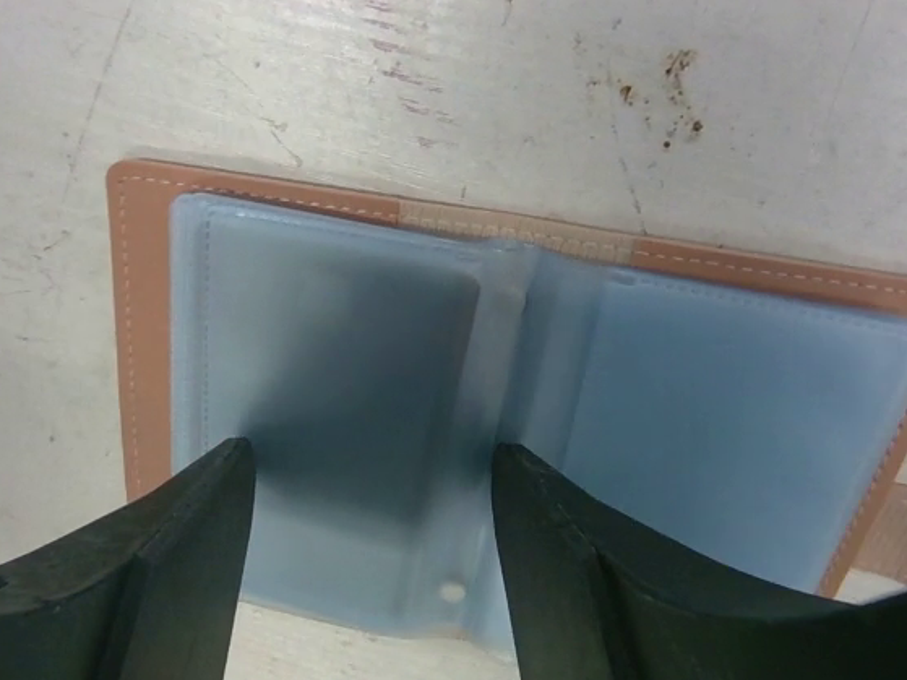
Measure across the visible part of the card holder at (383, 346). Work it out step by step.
Physical span ≈ 14.2 cm
Edges: (172, 395), (859, 497)
Span in pixels = sqrt((859 - 172)^2 + (497 - 395)^2) = 695 px
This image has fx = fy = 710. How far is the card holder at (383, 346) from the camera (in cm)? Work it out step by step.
Depth = focal length * physical span / span in pixels = 710 * 14.2 / 695 = 14.5 cm
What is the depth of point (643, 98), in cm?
12.0
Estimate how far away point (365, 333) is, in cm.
13.8
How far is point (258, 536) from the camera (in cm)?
16.3
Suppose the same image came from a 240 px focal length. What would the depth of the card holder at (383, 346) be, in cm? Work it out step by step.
Depth = focal length * physical span / span in pixels = 240 * 14.2 / 695 = 4.9 cm
